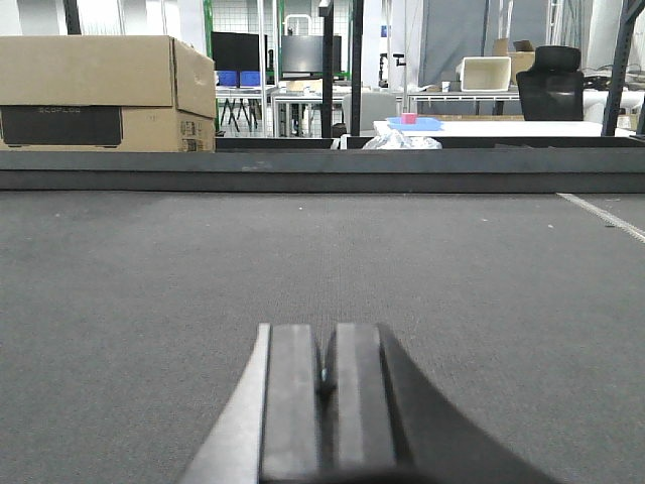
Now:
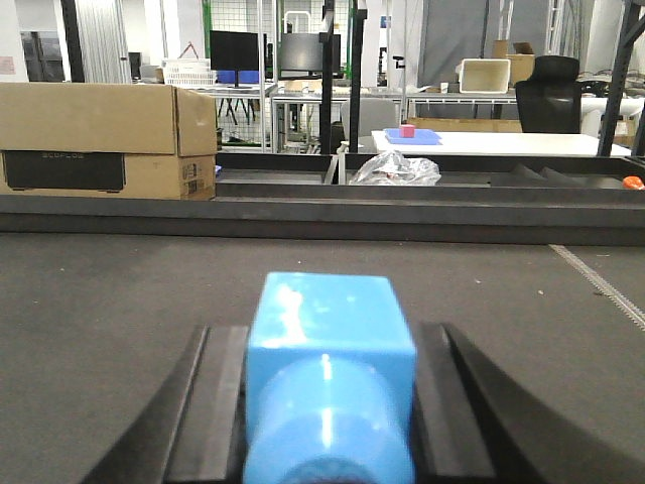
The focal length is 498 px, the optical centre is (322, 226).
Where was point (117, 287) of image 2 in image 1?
[113, 228]
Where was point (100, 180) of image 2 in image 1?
[97, 135]
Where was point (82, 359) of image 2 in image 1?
[74, 279]
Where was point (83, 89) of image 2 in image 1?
[80, 40]
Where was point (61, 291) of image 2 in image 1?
[56, 231]
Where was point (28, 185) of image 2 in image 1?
[25, 141]
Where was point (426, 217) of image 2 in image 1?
[430, 166]
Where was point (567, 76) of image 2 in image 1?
[569, 66]
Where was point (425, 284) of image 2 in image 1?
[431, 222]
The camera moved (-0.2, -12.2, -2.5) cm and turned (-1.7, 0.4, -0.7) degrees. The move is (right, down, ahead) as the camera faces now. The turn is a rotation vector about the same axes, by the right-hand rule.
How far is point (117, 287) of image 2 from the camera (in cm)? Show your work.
Match in image 1: (113, 228)
Lens distortion: small
Corrected for the turn = (113, 228) rotated by (1.7, -0.4, 0.7) degrees = (109, 211)
Disparity in y = 211 - 287 = -76 px
Pixels from centre = 211 - 226 = -15 px
Depth = (focal length · move down - pixels from centre · move ahead) / disparity = (498 · (-12.2) - (-15) · (-2.5)) / (-76) = (-6075.6 - 37.5) / (-76) = -6113.1 / (-76) = 80.4 cm
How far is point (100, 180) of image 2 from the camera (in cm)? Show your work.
Match in image 1: (97, 135)
Lens distortion: small
Corrected for the turn = (97, 135) rotated by (1.7, -0.4, 0.7) degrees = (93, 117)
Disparity in y = 117 - 180 = -63 px
Pixels from centre = 117 - 226 = -109 px
Depth = (focal length · move down - pixels from centre · move ahead) / disparity = (498 · (-12.2) - (-109) · (-2.5)) / (-63) = (-6075.6 - 272.5) / (-63) = -6348.1 / (-63) = 100.8 cm
